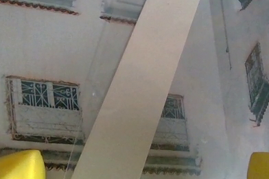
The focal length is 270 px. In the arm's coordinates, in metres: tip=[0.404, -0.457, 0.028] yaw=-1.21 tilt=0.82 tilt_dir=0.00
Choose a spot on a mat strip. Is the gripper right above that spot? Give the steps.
Mat strip: pixel (149, 58)
Where the gripper would land: (132, 162)
Error right in the image ~ 0.007 m
Error up in the image ~ 0.043 m
Image right, in the arm's axes = (cos(yaw), sin(yaw)) = (cos(-1.21), sin(-1.21)) = (0.353, -0.936)
Image up, in the arm's axes = (-sin(yaw), cos(yaw)) = (0.936, 0.353)
Move = error right * image right + error up * image up = 0.007 * (0.353, -0.936) + 0.043 * (0.936, 0.353) = (0.043, 0.009) m
Goal = tip + move = (0.404, -0.457) + (0.043, 0.009) = (0.447, -0.448) m
Distance to move = sqrt(0.043**2 + 0.009**2) = 0.044 m
Lined up (within 0.02 m)? 0.044 >= 0.02, so no
